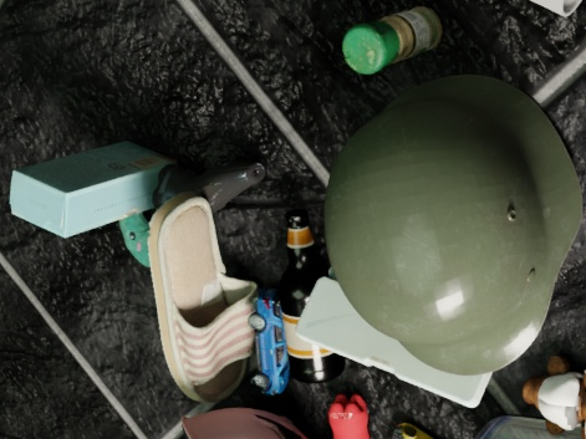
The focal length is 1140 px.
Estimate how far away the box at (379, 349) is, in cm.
108.2
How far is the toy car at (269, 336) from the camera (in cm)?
124.0
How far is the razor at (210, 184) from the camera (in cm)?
120.1
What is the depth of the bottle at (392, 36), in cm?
98.4
